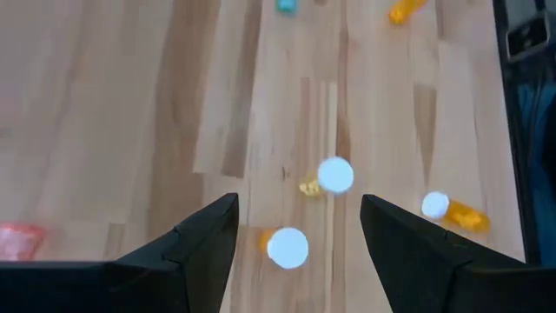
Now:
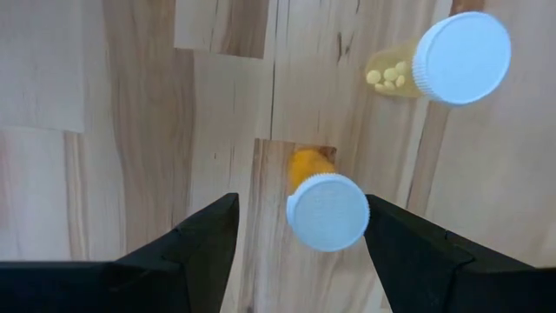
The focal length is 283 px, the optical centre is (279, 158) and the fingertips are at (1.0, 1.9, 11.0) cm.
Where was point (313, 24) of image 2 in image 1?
[269, 162]
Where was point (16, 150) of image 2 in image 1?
[71, 238]
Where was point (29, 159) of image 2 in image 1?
[79, 244]
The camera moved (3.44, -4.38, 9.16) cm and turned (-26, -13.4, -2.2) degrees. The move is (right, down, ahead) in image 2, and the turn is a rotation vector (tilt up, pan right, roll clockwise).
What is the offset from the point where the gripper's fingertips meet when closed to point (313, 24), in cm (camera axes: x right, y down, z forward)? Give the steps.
In image 1: (269, 162)
Lens distortion: small
Corrected for the turn = (269, 162) rotated by (26, 13.4, 2.2) degrees = (342, 24)
Disparity in x = 342 - 313 = 29 px
Pixels from centre = 342 - 279 = 63 px
Depth = (focal length × move right - pixels from centre × move ahead) / disparity = (283 × 3.44 - 63 × 9.16) / 29 = (973.52 - 577.08) / 29 = 396.44 / 29 = 13.7 cm
Right of the camera = (x - centre x) × depth / focal length = (313 - 279) × 13.7 / 283 = 1.6 cm
Down from the camera = (y - centre y) × depth / focal length = (24 - 158) × 13.7 / 283 = -6.5 cm
Offset = (right, down, depth) - fingertips = (1.6, -6.5, 13.7) - (1.0, 1.9, 11.0) = (0.6, -8.4, 2.7) cm
Between the fingers? no
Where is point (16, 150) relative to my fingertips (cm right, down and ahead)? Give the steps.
In image 1: (71, 238)
Lens distortion: small
Corrected for the turn = (71, 238) rotated by (26, 13.4, 2.2) degrees = (162, 99)
Disparity in x = 162 - 16 = 146 px
Pixels from centre = 162 - 279 = -117 px
Depth = (focal length × move right - pixels from centre × move ahead) / disparity = (283 × 3.44 - (-117) × 9.16) / 146 = (973.52 - (-1071.72)) / 146 = 2045.24 / 146 = 14.0 cm
Right of the camera ≈ -13.3 cm
Down from the camera ≈ -0.4 cm
Offset = (right, down, depth) - fingertips = (-13.3, -0.4, 14.0) - (1.0, 1.9, 11.0) = (-14.3, -2.3, 3.0) cm
Between the fingers? no
